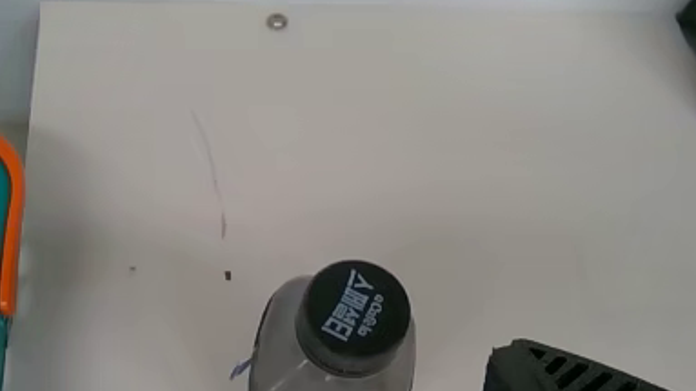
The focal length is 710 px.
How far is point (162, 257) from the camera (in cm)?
43.6
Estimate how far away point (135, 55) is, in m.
0.49
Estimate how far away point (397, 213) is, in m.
0.46
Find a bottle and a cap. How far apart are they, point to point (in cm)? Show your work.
Bottle: at (331, 373), depth ~ 25.9 cm
Cap: at (355, 306), depth ~ 25.1 cm
Difference in the image plane ~ 2.6 cm
Depth difference = 25.9 - 25.1 = 0.8 cm
Total distance = sqrt(difference in the image plane**2 + depth difference**2) = sqrt(2.6**2 + 0.8**2) = 2.7 cm
